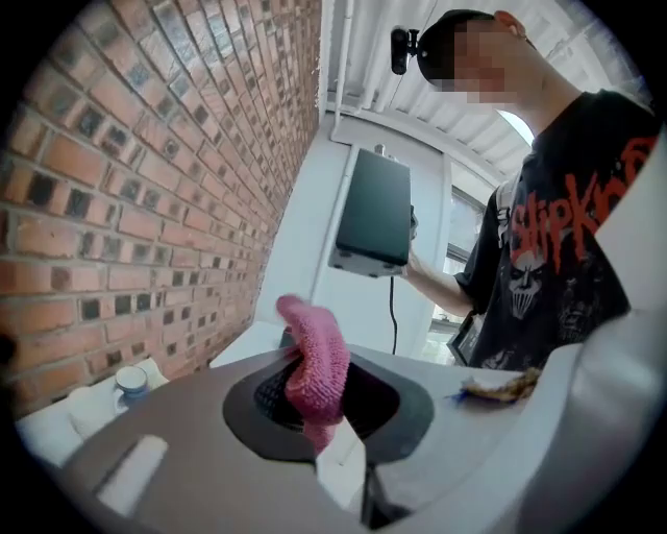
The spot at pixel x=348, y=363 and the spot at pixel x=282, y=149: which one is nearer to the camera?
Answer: The spot at pixel x=348, y=363.
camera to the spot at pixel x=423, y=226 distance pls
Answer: 123.1 centimeters.
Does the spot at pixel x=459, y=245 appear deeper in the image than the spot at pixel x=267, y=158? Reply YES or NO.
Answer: YES.
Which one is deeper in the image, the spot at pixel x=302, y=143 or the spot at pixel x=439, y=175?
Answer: The spot at pixel x=439, y=175.
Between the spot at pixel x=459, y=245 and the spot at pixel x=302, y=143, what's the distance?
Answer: 190.4 centimeters.
